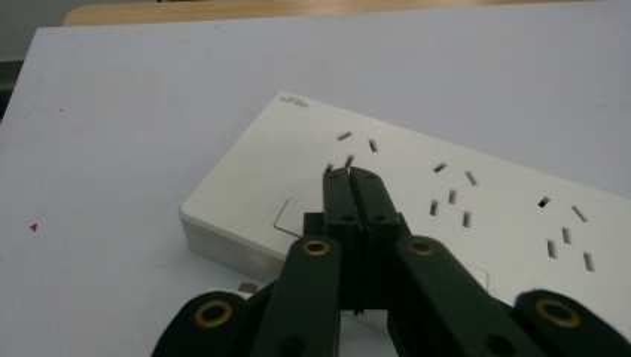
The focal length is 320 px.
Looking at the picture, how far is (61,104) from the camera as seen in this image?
0.180m

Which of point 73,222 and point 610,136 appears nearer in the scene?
point 73,222

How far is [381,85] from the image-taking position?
225 mm

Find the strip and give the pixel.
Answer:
[447, 201]

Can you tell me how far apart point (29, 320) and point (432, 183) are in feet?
0.505

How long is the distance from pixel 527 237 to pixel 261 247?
0.322 feet

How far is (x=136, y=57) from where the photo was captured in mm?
219

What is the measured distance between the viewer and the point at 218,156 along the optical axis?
166 millimetres

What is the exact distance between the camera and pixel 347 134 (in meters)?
0.148

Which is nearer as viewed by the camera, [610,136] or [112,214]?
[112,214]

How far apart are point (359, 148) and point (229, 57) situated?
0.454ft

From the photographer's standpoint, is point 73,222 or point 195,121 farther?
point 195,121

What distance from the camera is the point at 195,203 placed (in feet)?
0.381

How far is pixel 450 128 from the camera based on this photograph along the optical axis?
200 millimetres

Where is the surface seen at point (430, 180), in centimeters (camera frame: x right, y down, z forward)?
(4.8, 0.1, 13.4)

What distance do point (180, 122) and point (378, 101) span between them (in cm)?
12.2

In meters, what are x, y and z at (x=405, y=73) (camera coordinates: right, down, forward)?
(0.066, -0.078, 0.239)

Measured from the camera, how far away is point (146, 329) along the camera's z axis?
0.110 m
